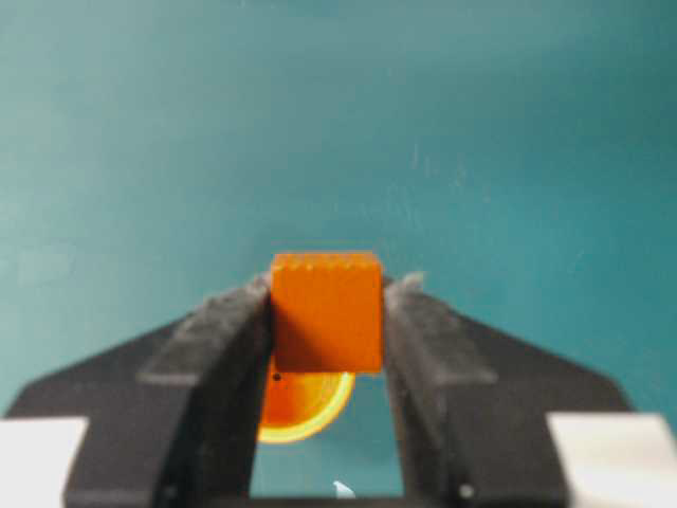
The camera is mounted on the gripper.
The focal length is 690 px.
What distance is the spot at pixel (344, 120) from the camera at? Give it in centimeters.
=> Estimated at 34.1 centimeters.
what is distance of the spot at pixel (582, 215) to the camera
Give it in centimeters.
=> That's 34.1 centimeters.
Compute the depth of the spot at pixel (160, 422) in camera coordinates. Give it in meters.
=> The depth is 0.077 meters.
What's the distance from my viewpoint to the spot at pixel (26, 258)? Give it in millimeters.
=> The spot at pixel (26, 258) sits about 313 millimeters away.
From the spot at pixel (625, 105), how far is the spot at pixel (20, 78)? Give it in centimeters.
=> The distance is about 30.3 centimeters.
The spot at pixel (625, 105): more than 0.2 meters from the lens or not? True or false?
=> True.
